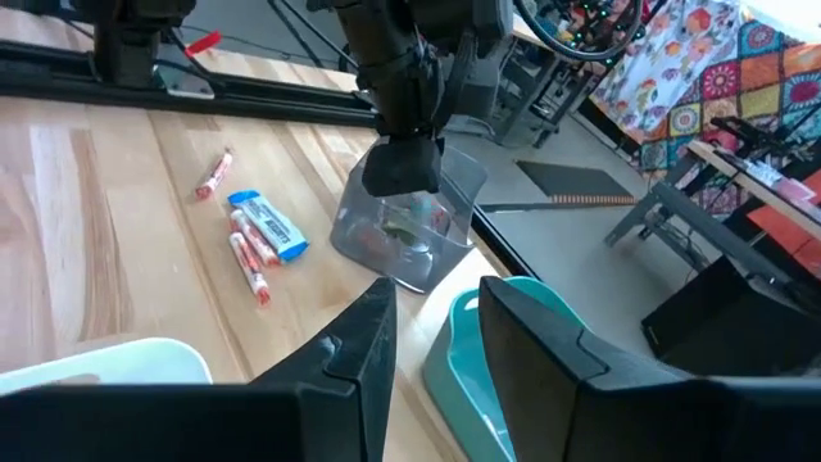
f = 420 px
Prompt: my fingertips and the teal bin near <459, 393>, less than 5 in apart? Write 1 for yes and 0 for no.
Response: 0

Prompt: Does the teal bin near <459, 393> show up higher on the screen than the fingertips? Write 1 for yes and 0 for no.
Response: 0.

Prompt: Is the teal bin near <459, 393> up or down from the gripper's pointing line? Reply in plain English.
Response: To aim directly at the teal bin near <459, 393>, the end effector must shift, in its own frame, down.

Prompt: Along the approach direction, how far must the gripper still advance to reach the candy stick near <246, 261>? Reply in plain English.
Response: The axial distance from the jaws to the candy stick near <246, 261> is 225 mm.

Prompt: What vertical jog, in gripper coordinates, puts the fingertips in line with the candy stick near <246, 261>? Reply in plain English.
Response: The TCP, moving up or down in the gripper's own frame to center on the candy stick near <246, 261>, needs to go 97 mm down.

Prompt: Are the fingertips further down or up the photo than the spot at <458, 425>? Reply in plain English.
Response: In the photo, the fingertips appear further up.

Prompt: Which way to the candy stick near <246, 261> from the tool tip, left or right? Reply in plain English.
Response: From the hand's current position, the candy stick near <246, 261> is to the left.

